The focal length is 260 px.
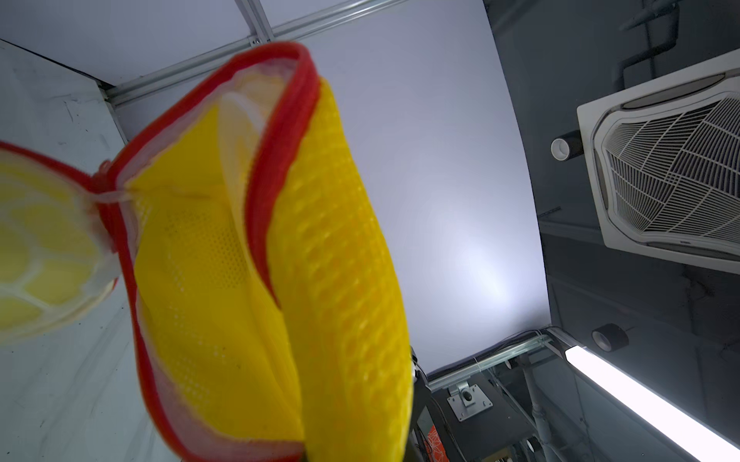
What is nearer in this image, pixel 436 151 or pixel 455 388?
pixel 436 151

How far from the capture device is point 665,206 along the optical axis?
4.630ft

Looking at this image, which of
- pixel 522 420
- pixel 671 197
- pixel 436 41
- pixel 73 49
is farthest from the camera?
pixel 671 197

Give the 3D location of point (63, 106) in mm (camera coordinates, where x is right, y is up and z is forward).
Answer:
(-549, 207, 473)

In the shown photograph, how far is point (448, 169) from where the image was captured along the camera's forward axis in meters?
0.726

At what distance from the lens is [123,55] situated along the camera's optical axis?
1.759ft

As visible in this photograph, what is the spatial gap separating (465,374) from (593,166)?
5.558 ft

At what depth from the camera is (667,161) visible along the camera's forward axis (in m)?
1.341

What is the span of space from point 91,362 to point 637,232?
2412mm

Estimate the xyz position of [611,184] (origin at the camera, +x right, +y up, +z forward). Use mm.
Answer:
(1568, 255, 1645)

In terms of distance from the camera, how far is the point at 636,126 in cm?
142.1

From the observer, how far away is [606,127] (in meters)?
1.567

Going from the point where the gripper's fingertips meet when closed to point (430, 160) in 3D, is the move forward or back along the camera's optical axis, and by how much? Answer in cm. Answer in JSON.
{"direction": "forward", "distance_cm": 62.4}

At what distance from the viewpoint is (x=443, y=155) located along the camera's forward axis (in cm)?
72.0

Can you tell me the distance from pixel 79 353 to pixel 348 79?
0.712 m

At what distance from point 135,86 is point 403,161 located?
26.90 inches

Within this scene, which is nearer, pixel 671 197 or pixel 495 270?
pixel 495 270

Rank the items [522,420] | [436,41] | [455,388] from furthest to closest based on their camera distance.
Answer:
[455,388]
[522,420]
[436,41]

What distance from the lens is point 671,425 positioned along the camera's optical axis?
1.683ft

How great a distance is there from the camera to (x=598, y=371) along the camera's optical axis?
65.4 centimetres

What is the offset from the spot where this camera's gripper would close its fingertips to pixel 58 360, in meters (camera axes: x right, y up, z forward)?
(-0.403, -0.115, 0.247)

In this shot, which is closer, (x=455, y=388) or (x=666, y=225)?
(x=455, y=388)

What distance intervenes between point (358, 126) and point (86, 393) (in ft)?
2.249

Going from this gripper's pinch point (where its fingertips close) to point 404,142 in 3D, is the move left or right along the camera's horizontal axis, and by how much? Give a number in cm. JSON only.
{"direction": "right", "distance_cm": 11.1}

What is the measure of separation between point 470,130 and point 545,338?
65.5cm

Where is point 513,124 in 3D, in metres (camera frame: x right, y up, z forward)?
(0.415, 0.268, 0.719)

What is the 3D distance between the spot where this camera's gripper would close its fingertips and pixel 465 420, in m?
0.894
